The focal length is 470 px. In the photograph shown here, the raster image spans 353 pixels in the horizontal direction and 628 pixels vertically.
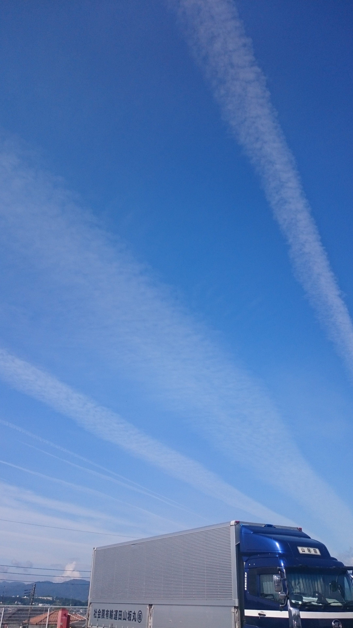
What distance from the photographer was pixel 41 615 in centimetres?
3175

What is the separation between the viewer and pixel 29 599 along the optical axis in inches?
1704

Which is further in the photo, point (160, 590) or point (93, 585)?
point (93, 585)

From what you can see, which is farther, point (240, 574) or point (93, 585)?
point (93, 585)

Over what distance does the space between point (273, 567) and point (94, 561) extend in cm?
1352

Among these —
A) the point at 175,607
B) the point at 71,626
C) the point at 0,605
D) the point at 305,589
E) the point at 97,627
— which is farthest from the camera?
the point at 0,605

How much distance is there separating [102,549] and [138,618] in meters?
5.51

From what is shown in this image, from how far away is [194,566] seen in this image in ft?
51.7

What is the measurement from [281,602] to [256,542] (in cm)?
187

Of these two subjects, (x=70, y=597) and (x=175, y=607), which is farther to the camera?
(x=70, y=597)

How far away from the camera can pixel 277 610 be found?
12.5 meters

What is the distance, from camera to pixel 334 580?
13.3 m

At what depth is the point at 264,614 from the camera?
12.8 meters

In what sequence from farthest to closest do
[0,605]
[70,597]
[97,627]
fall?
[70,597] → [0,605] → [97,627]

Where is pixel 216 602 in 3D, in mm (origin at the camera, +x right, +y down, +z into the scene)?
(1201, 8725, 14328)

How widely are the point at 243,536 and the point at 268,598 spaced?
1891 millimetres

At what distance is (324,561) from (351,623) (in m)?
1.75

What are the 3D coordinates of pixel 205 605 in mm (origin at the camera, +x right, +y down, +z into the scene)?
(910, 9046, 14680)

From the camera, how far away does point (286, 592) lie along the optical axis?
490 inches

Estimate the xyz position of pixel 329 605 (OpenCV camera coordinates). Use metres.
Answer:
(4.02, 7.65, 12.42)

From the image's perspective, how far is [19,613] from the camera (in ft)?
104

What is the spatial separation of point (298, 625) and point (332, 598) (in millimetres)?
1514

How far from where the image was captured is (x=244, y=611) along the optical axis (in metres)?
13.4
